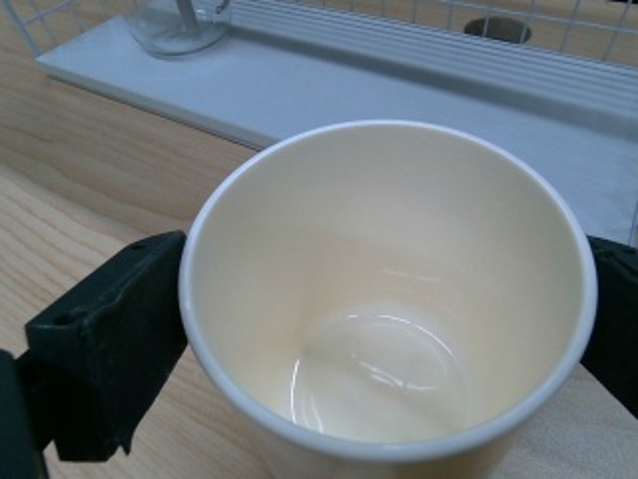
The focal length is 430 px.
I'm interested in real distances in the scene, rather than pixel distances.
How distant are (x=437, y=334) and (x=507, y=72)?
19.0 centimetres

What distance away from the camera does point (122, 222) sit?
0.743ft

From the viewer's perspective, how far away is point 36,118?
0.968 ft

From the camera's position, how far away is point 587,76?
245 millimetres

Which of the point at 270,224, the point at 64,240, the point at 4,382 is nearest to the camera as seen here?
the point at 4,382

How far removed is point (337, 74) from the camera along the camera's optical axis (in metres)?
0.27

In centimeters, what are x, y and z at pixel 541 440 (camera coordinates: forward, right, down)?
(14.2, 7.5, 6.8)

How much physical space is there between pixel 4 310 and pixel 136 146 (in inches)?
4.52

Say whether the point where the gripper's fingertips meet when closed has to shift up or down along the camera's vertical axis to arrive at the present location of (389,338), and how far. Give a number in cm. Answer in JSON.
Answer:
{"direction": "down", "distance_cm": 2.6}

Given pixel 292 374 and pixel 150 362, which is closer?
pixel 150 362

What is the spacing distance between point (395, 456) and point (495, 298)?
64 millimetres

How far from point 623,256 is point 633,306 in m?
0.01

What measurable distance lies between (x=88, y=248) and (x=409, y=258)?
0.16 metres

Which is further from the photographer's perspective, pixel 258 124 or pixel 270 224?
pixel 258 124

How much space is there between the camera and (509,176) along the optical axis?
0.307ft

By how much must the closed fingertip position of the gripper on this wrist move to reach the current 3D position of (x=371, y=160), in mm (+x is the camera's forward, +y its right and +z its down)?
(0, -1, -27)

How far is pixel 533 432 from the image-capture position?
14.4 centimetres

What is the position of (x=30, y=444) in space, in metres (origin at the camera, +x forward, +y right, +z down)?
(0.050, -0.033, 0.023)

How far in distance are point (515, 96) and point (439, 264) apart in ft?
0.53

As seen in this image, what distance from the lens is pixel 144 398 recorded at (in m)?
0.08

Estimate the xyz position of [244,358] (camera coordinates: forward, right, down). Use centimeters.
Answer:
(10.1, -1.7, 2.8)

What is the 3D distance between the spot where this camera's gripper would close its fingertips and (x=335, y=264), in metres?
0.03

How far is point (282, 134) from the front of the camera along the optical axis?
235mm

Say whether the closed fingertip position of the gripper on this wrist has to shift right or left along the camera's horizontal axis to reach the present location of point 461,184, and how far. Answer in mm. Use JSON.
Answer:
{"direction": "right", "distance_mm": 21}

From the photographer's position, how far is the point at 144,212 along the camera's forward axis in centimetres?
23.0

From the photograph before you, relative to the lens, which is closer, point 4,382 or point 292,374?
point 4,382

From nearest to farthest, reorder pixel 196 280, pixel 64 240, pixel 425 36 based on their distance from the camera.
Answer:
pixel 196 280
pixel 64 240
pixel 425 36
